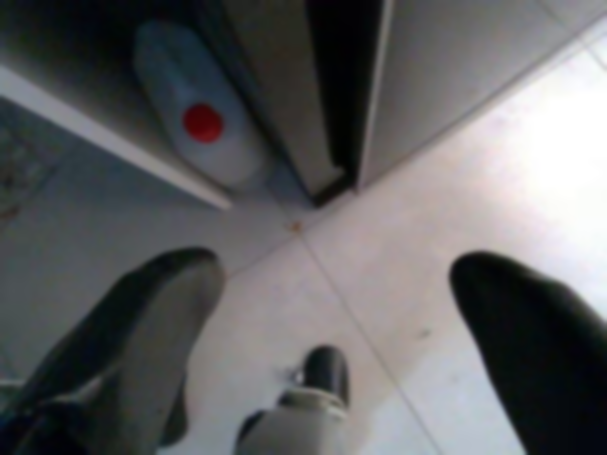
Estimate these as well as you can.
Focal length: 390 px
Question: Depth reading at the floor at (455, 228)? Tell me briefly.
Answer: Depth: 62 centimeters.

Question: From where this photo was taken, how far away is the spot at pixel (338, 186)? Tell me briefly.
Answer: About 58 centimeters.

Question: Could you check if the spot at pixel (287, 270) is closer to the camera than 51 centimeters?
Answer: No.

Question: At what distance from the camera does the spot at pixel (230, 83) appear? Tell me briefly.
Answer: Roughly 48 centimeters.

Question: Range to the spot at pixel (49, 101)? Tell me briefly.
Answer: Roughly 26 centimeters.

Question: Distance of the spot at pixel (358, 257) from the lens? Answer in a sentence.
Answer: It's roughly 64 centimeters from the lens.

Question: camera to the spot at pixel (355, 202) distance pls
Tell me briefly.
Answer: 65 centimeters, roughly.

